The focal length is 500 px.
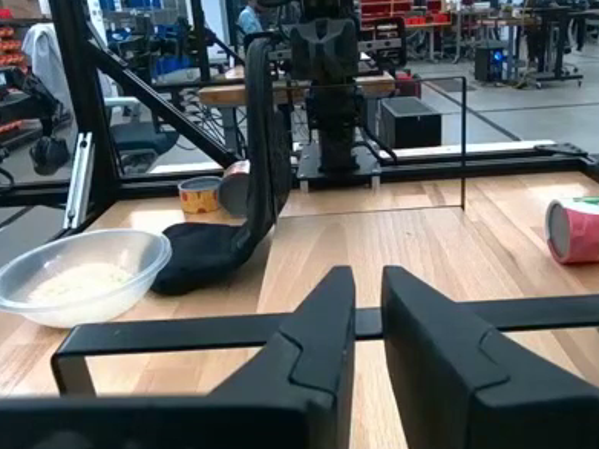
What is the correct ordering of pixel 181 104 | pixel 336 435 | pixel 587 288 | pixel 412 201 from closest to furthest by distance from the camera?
pixel 336 435
pixel 587 288
pixel 412 201
pixel 181 104

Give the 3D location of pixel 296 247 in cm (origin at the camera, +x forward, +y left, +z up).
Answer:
(47.1, 0.2, -2.1)

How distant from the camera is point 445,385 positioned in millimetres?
70

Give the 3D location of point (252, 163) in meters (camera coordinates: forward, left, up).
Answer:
(0.502, 0.047, 0.062)

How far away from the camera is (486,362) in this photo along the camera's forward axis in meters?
0.064

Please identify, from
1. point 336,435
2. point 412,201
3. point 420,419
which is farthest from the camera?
point 412,201

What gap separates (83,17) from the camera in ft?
2.299

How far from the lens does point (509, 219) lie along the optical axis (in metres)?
0.592

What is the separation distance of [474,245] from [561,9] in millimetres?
5268

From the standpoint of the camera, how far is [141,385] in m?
0.375

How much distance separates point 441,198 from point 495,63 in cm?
481.1

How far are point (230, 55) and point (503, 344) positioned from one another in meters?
2.677

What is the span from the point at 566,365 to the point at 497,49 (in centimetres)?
511.9

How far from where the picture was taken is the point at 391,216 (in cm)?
52.3

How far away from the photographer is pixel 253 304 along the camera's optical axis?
0.468 m

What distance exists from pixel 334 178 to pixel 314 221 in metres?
0.228

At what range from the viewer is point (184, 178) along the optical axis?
0.816m

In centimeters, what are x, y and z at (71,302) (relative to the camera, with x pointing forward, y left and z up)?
(42.6, 19.0, -6.5)

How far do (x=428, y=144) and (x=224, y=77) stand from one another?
3.638ft

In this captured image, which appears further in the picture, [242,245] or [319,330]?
[242,245]

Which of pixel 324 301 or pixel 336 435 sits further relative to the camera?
pixel 324 301

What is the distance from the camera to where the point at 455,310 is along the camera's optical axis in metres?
0.080

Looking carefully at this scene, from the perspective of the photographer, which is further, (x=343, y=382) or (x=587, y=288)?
(x=587, y=288)
